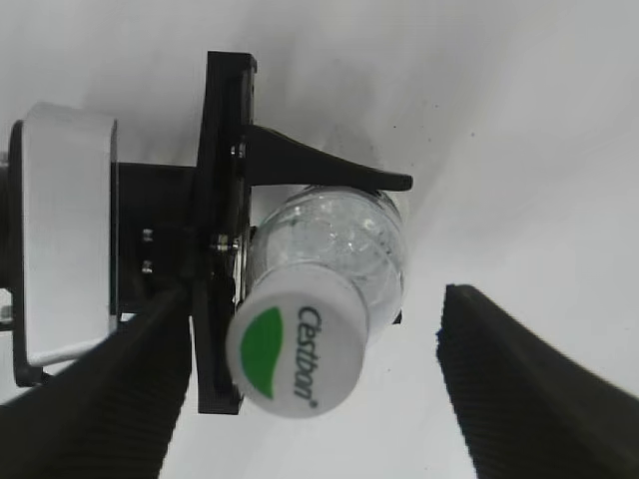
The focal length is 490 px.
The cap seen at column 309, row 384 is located 0.018m from the end effector's fingertips.
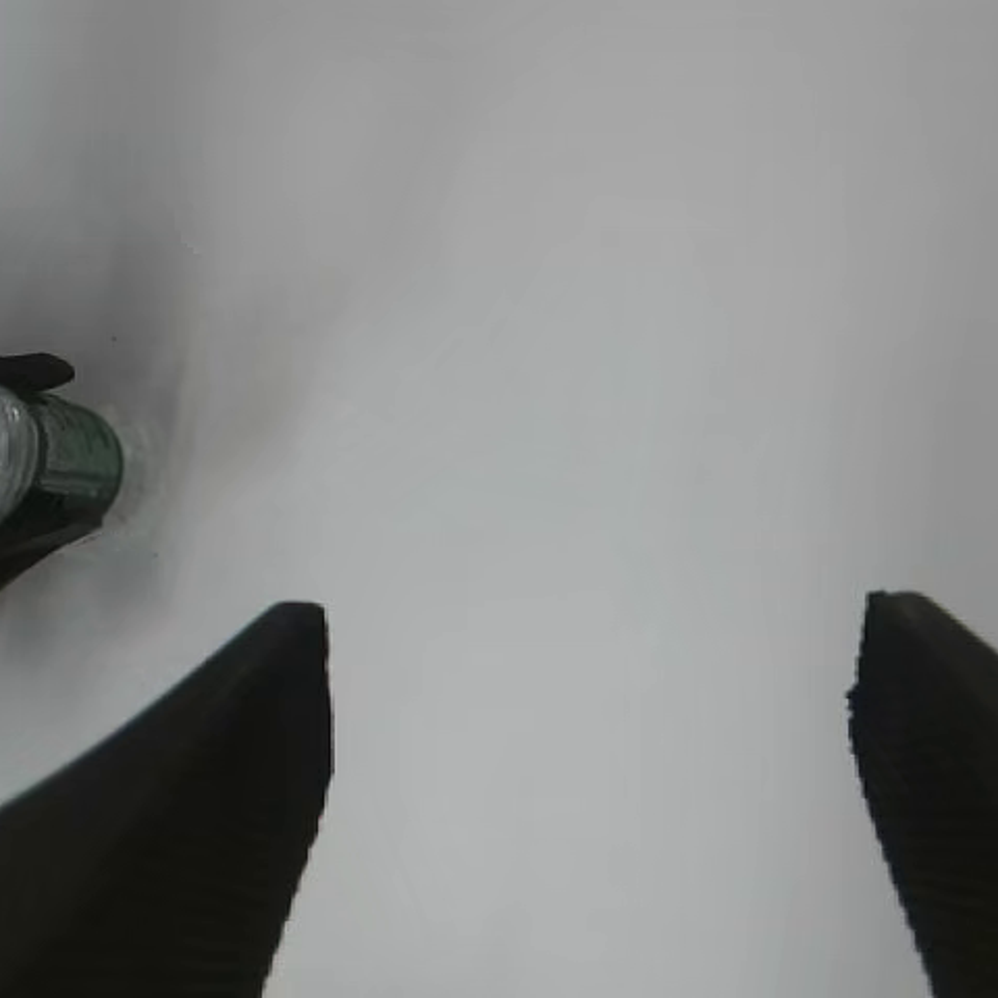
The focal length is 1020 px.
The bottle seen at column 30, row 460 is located 0.299m from the end effector's fingertips.
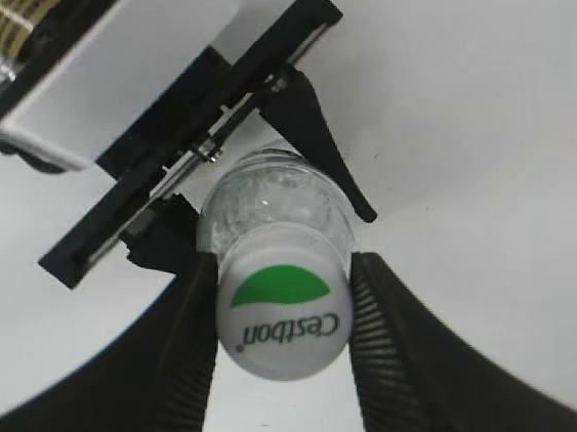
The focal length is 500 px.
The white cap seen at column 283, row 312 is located 0.016m from the end effector's fingertips.
